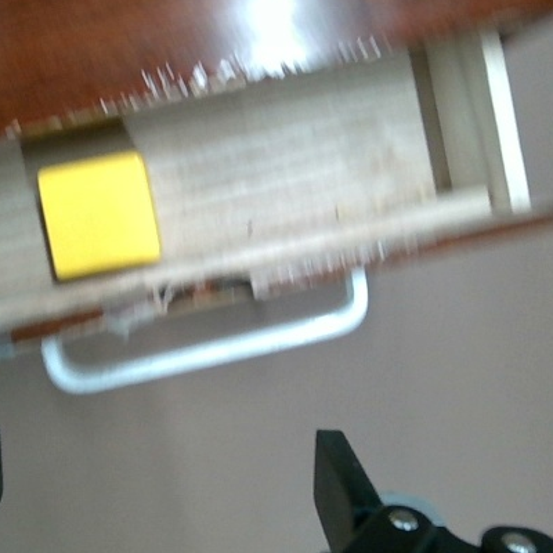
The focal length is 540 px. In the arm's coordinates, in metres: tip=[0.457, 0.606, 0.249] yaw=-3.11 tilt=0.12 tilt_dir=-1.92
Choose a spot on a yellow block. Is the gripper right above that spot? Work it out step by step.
Yellow block: pixel (98, 214)
Going straight down, the gripper lands at: (165, 366)
Gap right in the image ≈ -0.031 m
Gap up in the image ≈ 0.075 m
Image right, in the arm's axes = (cos(yaw), sin(yaw)) = (cos(-3.11), sin(-3.11)) = (-1.000, -0.032)
Image up, in the arm's axes = (-sin(yaw), cos(yaw)) = (0.032, -1.000)
Move = gap right × image right + gap up × image up = -0.031 × (-1.000, -0.032) + 0.075 × (0.032, -1.000) = (0.033, -0.074) m
New position = tip + move = (0.457, 0.606) + (0.033, -0.074) = (0.490, 0.532) m
Length of the move = √(0.033² + (-0.074)²) = 0.081 m
Lined up (within 0.02 m)? 0.081 ≥ 0.02, so no
